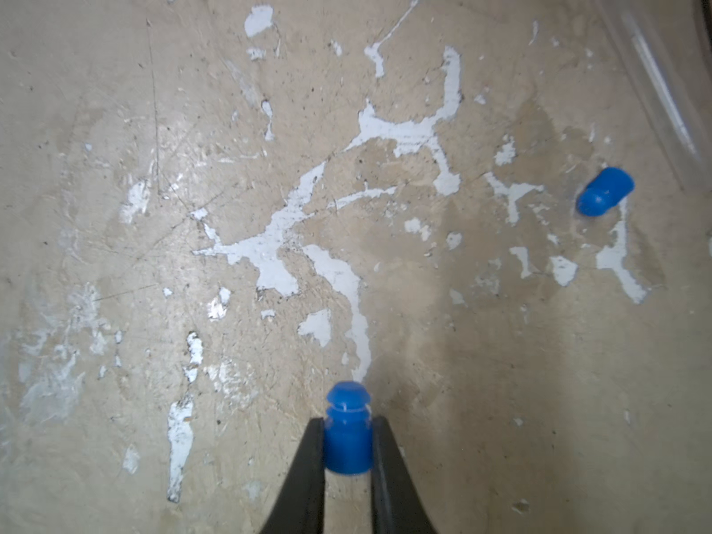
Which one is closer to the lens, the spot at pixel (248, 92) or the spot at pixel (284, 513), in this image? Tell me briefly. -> the spot at pixel (284, 513)
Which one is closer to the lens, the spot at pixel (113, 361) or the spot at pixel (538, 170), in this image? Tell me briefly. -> the spot at pixel (113, 361)
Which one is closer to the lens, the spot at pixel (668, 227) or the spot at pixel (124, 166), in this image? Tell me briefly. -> the spot at pixel (124, 166)
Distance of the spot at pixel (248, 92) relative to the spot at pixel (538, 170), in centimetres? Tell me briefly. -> Just about 15.0 cm.
